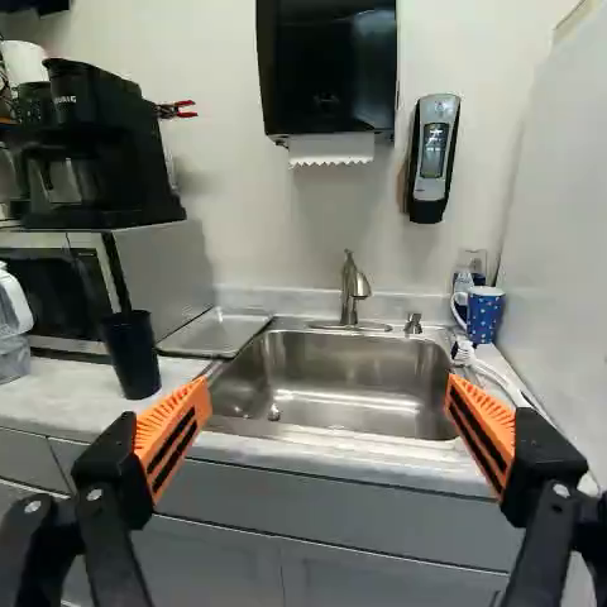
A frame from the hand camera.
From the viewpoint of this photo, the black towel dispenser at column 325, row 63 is 0.617m away.
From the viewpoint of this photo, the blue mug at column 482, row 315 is 0.790m away.
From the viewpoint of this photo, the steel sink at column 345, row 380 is 0.934m away.
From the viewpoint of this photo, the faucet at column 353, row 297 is 0.862m away.
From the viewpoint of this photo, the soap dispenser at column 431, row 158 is 0.756m away.
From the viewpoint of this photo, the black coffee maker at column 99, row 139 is 0.688m away.
